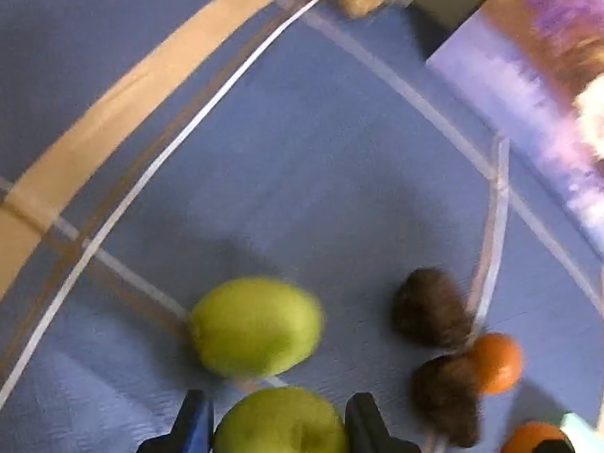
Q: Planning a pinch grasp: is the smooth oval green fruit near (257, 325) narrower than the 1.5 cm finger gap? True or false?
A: False
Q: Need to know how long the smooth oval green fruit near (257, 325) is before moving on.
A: Approx. 5.1 cm
